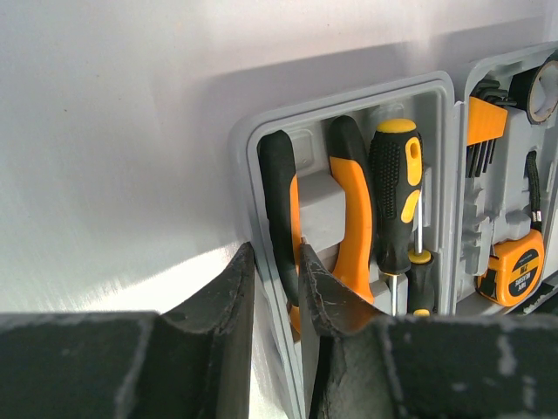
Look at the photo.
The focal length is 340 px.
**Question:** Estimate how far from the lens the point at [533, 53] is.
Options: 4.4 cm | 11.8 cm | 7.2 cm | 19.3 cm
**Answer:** 19.3 cm

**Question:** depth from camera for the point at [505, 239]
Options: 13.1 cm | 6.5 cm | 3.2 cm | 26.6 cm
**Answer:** 26.6 cm

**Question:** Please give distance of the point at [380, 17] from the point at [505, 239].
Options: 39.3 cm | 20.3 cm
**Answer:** 20.3 cm

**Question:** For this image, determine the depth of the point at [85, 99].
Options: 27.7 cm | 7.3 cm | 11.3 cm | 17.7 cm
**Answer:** 11.3 cm

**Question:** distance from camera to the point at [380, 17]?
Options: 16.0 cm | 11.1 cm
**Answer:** 16.0 cm

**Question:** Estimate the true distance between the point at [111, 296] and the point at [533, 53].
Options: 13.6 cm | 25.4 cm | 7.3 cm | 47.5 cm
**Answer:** 25.4 cm

